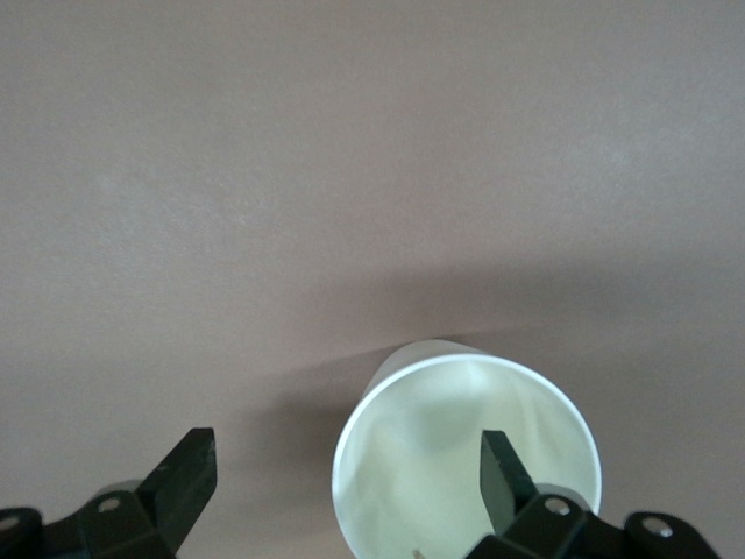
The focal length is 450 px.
In the wrist camera image, the vertical offset of the cup from the gripper's pointing line is 0.02 meters down.
Moving straight along its axis, the tool tip reaches the level of the cup after 0.03 meters.
With the gripper as reference, the cup sits to the right.
